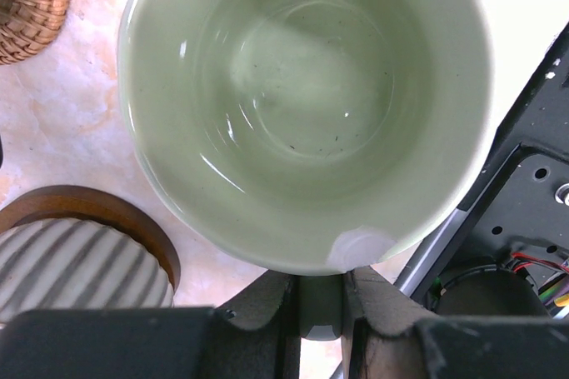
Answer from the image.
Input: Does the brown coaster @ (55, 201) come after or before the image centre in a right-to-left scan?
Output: After.
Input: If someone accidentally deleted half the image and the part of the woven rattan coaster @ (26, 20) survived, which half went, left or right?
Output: Right.
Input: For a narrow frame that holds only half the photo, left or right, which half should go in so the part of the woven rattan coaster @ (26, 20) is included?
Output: Left.
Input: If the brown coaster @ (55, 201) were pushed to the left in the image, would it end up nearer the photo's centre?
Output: No.
